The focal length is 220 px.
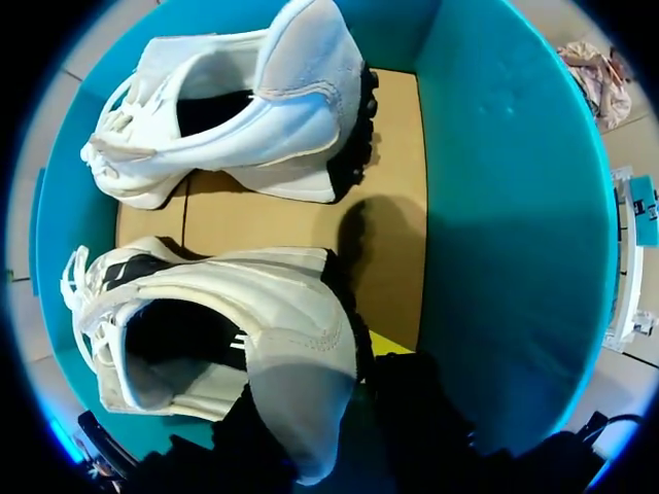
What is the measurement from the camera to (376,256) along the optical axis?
0.156m

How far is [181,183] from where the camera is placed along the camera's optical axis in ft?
0.510

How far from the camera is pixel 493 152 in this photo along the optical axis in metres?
0.071

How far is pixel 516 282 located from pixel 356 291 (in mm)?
112

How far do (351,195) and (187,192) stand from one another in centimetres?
14.9

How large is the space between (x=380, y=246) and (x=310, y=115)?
106 millimetres

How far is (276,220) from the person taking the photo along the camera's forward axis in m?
0.156

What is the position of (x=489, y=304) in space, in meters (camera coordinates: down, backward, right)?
(0.022, -0.078, 0.064)

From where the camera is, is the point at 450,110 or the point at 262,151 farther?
the point at 450,110

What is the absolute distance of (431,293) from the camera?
14.4cm

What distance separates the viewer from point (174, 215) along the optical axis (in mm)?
157

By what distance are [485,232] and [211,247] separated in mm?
190

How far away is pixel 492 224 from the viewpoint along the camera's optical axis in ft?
0.254

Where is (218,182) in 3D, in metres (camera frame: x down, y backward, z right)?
(-0.060, -0.156, -0.106)

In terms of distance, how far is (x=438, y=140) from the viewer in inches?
5.06

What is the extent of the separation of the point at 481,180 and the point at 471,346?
0.266ft

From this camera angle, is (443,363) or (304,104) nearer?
(304,104)

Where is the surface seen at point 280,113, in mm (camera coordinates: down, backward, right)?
(-49, -63, -22)

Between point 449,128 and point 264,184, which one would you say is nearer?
point 449,128

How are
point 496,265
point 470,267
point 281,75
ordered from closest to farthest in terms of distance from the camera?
point 281,75, point 496,265, point 470,267

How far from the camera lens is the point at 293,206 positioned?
0.156 m

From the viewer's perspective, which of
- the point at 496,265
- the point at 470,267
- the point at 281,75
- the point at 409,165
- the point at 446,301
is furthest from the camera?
the point at 409,165

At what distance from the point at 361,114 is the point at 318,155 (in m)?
0.030
